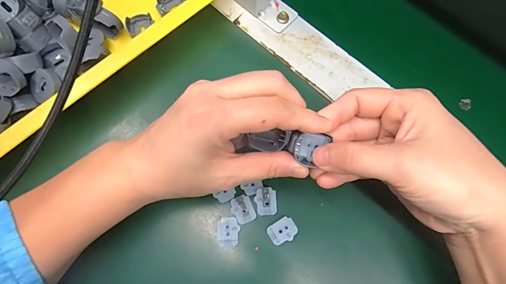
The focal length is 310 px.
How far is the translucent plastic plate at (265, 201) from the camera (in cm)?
24.7
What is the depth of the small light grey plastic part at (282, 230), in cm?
24.2
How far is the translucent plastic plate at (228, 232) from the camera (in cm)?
23.9
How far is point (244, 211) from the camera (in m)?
0.243
